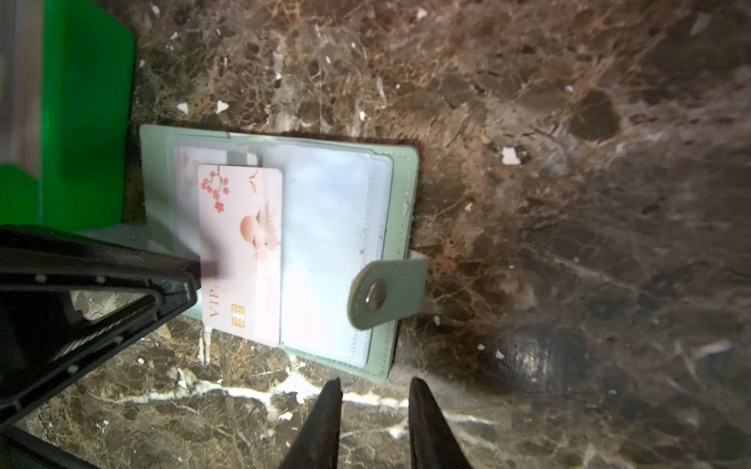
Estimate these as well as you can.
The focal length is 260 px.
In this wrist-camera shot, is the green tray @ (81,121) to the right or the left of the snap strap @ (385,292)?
left
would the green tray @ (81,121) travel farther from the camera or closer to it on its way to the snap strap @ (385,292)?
closer
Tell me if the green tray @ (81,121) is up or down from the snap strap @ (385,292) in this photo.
up
